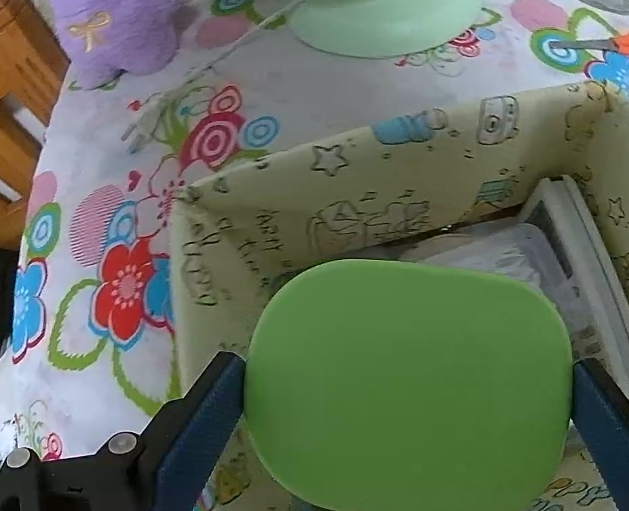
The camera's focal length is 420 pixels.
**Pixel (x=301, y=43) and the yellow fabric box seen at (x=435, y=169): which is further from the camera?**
Pixel (x=301, y=43)

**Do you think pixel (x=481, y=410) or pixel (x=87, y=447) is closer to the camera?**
Pixel (x=481, y=410)

